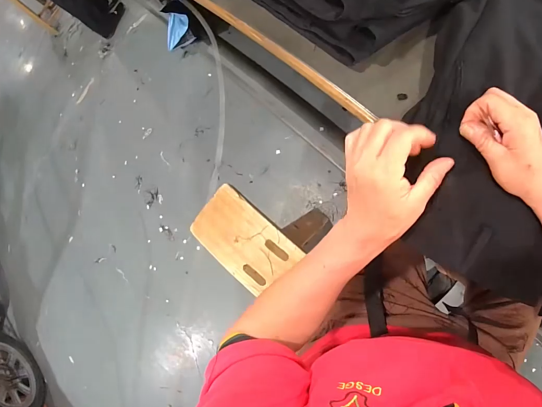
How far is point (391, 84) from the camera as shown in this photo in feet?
0.981

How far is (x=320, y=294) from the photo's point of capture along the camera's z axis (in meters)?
0.300

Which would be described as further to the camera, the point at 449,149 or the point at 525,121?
the point at 449,149

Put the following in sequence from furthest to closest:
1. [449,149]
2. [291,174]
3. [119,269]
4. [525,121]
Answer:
1. [119,269]
2. [291,174]
3. [449,149]
4. [525,121]

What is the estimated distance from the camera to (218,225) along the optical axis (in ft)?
2.080

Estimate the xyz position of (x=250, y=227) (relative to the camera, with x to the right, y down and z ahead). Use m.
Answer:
(-0.039, 0.046, 0.616)

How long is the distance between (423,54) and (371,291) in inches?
12.94

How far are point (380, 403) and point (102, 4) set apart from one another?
201.6 cm

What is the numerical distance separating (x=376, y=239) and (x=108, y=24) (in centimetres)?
185.9

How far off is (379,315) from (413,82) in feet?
1.002

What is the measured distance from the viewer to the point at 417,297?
46.2cm

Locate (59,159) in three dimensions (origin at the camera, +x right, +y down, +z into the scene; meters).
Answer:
(-1.169, -0.211, 1.442)

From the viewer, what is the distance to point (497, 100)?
0.695ft

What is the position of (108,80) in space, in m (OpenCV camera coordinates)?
(-0.871, -0.604, 1.416)

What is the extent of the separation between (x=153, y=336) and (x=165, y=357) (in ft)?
0.348

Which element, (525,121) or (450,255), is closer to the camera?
(525,121)

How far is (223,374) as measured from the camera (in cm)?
26.1

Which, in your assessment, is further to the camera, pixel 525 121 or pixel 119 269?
pixel 119 269

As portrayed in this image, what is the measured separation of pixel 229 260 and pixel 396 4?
1.731ft

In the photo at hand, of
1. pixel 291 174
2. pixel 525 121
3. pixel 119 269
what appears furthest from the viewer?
pixel 119 269

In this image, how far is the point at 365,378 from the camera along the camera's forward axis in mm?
221

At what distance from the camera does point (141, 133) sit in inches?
52.29

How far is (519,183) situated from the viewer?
0.212 metres
